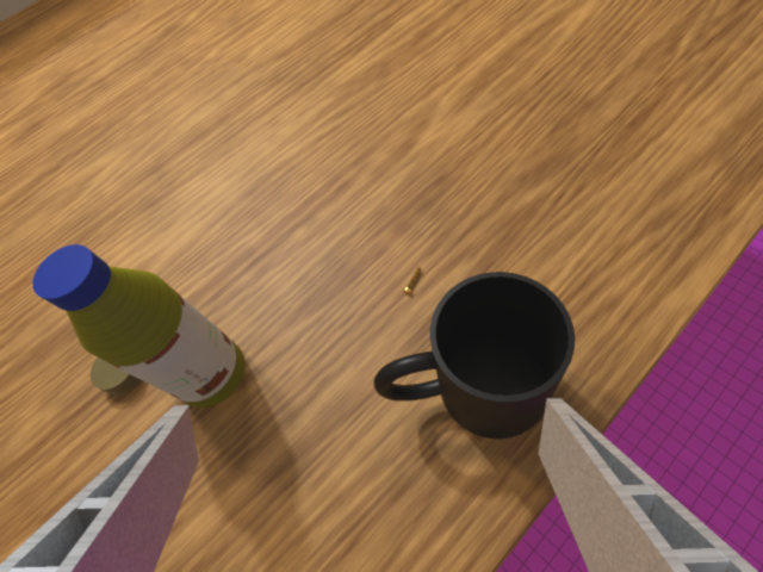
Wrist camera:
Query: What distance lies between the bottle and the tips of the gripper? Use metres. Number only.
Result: 0.198
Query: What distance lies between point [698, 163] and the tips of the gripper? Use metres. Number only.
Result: 0.390
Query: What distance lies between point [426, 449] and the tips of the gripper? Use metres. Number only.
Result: 0.220
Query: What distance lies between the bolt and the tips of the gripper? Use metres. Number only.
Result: 0.264
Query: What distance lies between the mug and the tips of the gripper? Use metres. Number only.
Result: 0.236
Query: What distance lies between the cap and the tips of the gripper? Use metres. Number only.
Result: 0.319
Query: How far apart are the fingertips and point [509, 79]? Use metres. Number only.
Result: 0.440
